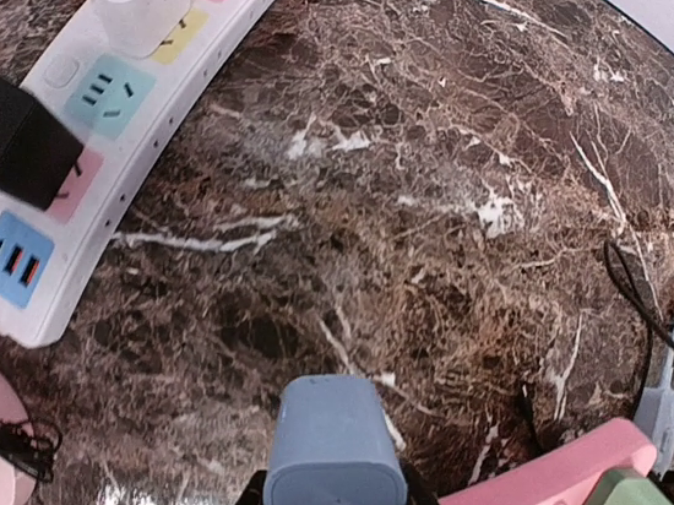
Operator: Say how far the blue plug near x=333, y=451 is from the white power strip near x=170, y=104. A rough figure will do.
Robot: about 6 in
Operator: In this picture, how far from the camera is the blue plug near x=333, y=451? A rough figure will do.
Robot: about 3 in
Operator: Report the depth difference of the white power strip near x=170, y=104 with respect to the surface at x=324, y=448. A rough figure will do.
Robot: about 4 in
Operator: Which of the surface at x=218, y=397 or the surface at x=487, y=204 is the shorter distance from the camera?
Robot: the surface at x=218, y=397
